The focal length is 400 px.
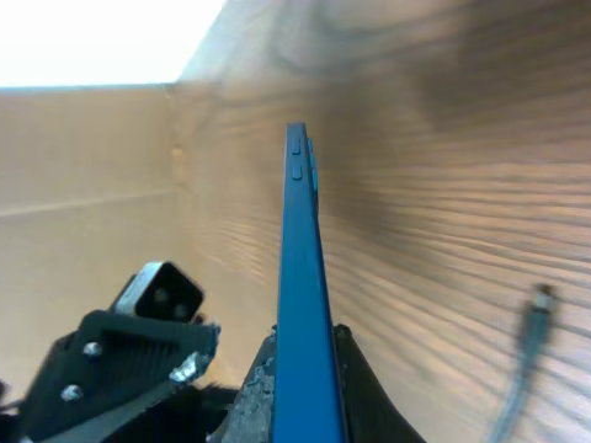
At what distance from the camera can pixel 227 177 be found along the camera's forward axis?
556 mm

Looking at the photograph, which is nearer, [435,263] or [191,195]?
[435,263]

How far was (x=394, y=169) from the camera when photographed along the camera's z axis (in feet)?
0.801

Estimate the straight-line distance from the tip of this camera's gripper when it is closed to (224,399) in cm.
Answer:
15.7

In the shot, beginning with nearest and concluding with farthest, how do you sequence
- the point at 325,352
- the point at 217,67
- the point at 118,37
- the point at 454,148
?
the point at 325,352 → the point at 454,148 → the point at 217,67 → the point at 118,37

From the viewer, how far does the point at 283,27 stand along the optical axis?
341mm

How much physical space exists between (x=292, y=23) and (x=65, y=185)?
60.1cm

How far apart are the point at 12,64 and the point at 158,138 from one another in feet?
0.863

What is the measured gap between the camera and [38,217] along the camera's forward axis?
2.383ft

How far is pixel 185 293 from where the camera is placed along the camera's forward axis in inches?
10.40

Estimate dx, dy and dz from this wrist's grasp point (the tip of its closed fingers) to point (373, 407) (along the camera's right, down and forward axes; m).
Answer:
(0.012, -0.006, -0.034)

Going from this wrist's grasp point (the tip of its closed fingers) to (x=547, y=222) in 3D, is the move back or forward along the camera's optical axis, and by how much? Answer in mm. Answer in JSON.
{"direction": "forward", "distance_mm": 70}

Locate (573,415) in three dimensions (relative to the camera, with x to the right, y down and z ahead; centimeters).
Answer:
(11.8, 8.2, 16.8)

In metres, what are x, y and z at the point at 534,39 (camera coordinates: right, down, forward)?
(0.095, -0.072, 0.157)

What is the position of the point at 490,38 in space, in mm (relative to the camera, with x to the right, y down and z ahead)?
(86, -80, 174)

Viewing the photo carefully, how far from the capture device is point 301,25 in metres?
0.314

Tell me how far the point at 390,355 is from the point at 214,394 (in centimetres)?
12.2

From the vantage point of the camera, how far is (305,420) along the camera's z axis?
0.200 feet

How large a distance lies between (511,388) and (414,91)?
16.0cm

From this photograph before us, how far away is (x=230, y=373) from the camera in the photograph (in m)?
0.743

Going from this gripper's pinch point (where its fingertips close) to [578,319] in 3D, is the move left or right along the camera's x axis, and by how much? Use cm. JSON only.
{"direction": "right", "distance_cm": 11.4}

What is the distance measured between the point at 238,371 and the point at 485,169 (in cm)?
59.8

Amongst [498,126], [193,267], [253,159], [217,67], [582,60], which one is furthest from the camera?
[193,267]

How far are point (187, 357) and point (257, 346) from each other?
0.426 metres

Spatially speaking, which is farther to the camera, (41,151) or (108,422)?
(41,151)

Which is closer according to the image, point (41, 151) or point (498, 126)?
point (498, 126)

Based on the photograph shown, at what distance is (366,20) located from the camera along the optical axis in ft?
0.804
